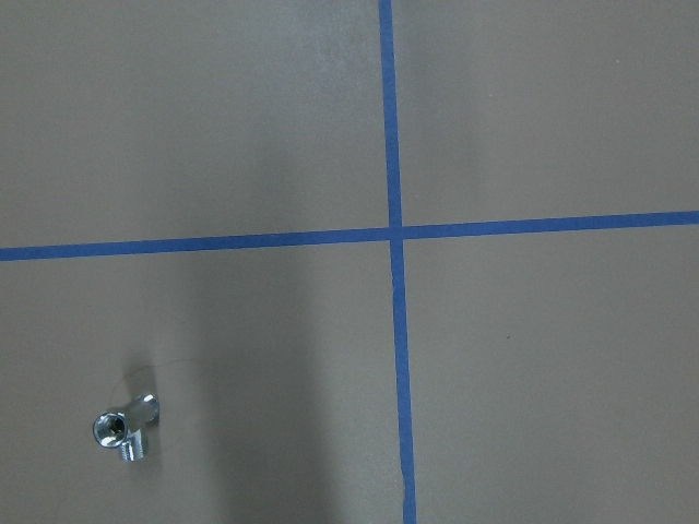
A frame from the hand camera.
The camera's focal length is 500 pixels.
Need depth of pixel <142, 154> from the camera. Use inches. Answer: I'd say 15.7 in.
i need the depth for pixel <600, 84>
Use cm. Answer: I'd say 38.9 cm.
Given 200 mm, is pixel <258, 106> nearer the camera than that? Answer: nope
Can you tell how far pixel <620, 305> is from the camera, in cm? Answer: Somewhere near 38.7 cm.
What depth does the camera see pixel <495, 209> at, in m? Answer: The depth is 0.391 m.
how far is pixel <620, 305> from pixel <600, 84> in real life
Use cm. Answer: 17.1 cm
